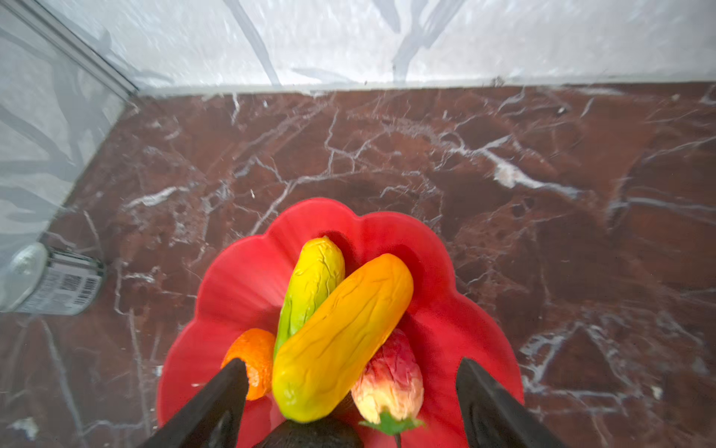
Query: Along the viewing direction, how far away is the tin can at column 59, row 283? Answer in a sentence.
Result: The tin can at column 59, row 283 sits 29.8 cm from the camera.
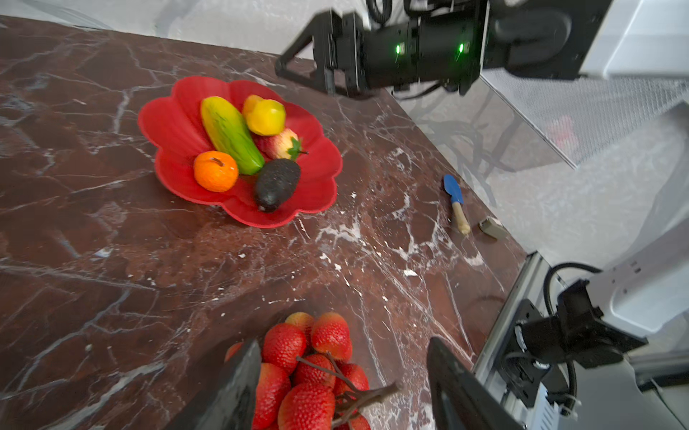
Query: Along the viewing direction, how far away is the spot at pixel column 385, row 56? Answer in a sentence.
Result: The spot at pixel column 385, row 56 sits 24.7 cm from the camera.
